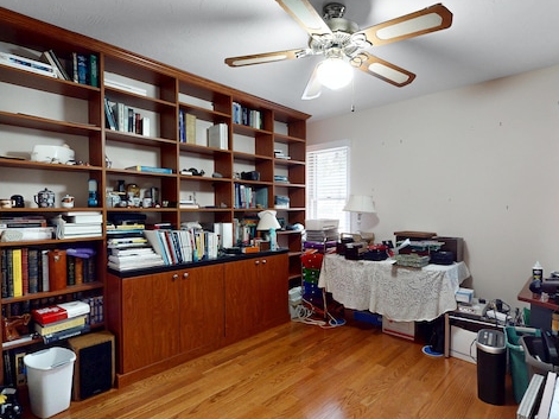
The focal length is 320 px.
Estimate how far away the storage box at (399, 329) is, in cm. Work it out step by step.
Edges: (381, 326), (415, 331)
True size: about 32.9 cm
Apparent size = sqrt((415 - 381)^2 + (331 - 326)^2) = 34 px
Distance = focal length * true size / apparent size = 320 * 32.9 / 34 = 309.6 cm
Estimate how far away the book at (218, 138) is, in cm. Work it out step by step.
Edges: (219, 123), (220, 149)
True size: about 26.1 cm
Apparent size = sqrt((220 - 219)^2 + (149 - 123)^2) = 26 px
Distance = focal length * true size / apparent size = 320 * 26.1 / 26 = 321.2 cm
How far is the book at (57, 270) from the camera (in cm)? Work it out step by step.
Edges: (57, 249), (58, 290)
True size: about 28.6 cm
Apparent size = sqrt((58 - 57)^2 + (290 - 249)^2) = 41 px
Distance = focal length * true size / apparent size = 320 * 28.6 / 41 = 223.2 cm
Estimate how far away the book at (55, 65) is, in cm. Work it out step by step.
Edges: (45, 51), (65, 80)
True size: about 24.3 cm
Apparent size = sqrt((65 - 45)^2 + (80 - 51)^2) = 35 px
Distance = focal length * true size / apparent size = 320 * 24.3 / 35 = 222.2 cm
